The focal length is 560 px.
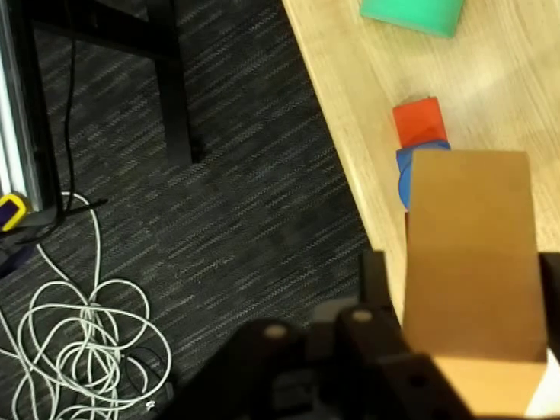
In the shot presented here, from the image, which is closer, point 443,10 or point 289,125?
point 443,10

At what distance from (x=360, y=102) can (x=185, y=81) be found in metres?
1.077

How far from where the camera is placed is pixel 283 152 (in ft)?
4.820

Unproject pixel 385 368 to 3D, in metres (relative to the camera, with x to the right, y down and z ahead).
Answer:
(0.018, 0.028, 0.095)

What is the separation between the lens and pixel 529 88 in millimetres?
451

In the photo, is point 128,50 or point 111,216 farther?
point 111,216

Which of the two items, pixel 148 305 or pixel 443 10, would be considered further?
pixel 148 305

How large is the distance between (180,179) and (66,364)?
614 millimetres

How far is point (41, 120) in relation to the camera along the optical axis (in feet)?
2.182

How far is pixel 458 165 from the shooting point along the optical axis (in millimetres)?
172

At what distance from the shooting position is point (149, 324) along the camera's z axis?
1588 mm

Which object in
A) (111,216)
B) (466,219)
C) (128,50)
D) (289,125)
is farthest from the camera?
(111,216)

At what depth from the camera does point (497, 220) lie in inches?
6.20

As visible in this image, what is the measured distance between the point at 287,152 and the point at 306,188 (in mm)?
107

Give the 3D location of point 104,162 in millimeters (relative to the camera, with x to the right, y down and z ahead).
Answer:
(-452, -122, 1550)

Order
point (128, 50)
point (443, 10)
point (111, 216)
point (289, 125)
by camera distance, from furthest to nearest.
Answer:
point (111, 216)
point (289, 125)
point (128, 50)
point (443, 10)

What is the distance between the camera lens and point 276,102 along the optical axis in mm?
1452

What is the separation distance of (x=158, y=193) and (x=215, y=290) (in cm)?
29.9

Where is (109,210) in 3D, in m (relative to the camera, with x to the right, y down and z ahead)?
(-0.446, 0.001, 1.568)

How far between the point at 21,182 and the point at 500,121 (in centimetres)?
49.1

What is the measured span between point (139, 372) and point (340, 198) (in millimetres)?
737

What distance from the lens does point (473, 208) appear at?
16.1 centimetres

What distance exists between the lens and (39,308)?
163.2 cm
